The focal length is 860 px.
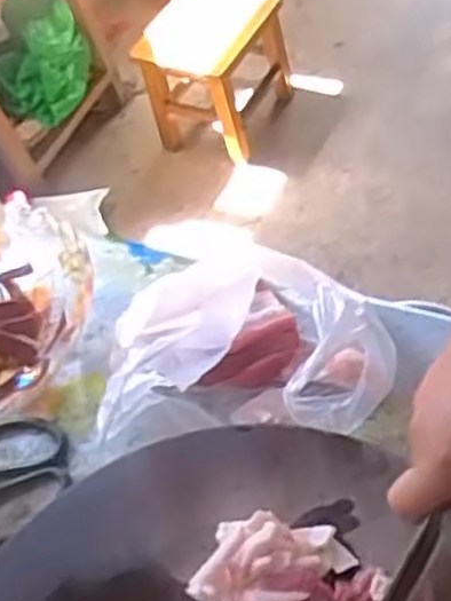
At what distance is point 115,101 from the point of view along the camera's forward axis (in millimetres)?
2043

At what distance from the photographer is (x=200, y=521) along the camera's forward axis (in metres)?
0.56

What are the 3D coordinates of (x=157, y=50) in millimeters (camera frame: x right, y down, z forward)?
(-143, -528, 1798)

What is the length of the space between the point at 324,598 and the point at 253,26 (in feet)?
4.81

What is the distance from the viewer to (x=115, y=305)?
2.469 feet

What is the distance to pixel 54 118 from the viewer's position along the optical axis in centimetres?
173.9

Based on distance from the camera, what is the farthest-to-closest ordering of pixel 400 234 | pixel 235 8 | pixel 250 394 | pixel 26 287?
pixel 235 8 → pixel 400 234 → pixel 26 287 → pixel 250 394

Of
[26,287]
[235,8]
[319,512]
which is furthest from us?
[235,8]

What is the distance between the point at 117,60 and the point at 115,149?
0.769 feet

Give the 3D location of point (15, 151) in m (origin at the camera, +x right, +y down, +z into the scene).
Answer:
(-0.417, -0.303, 1.774)

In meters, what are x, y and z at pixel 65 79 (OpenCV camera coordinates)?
(-0.321, -0.450, 1.758)

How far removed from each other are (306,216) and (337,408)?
116.2 cm

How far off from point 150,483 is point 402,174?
1264 mm

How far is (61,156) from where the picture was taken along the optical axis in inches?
72.78

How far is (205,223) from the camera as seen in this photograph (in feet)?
5.65

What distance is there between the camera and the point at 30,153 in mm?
1789

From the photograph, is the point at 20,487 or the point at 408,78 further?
the point at 408,78

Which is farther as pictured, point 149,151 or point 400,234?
point 149,151

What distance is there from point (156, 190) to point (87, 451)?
1.24 metres

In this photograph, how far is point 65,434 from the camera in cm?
68.6

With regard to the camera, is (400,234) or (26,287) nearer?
(26,287)

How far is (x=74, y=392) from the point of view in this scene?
0.70m

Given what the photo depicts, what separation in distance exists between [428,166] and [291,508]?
1290 mm
